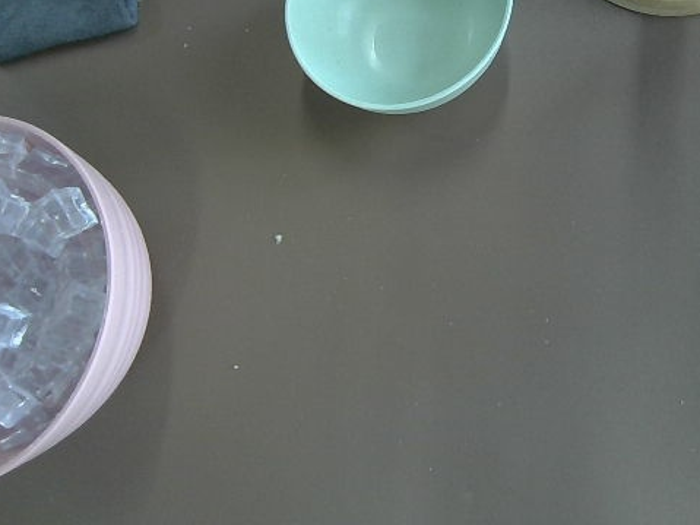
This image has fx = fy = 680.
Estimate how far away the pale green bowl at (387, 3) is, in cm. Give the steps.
True size ≈ 13.3 cm
Edges: (287, 3), (512, 3)
Size in the image = 512 - 287 = 225 px
Distance = focal length · true size / size in the image = 680 · 13.3 / 225 = 40.2 cm
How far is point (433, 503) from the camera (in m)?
0.379
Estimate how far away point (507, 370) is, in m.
0.388
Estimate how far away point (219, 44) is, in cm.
47.1
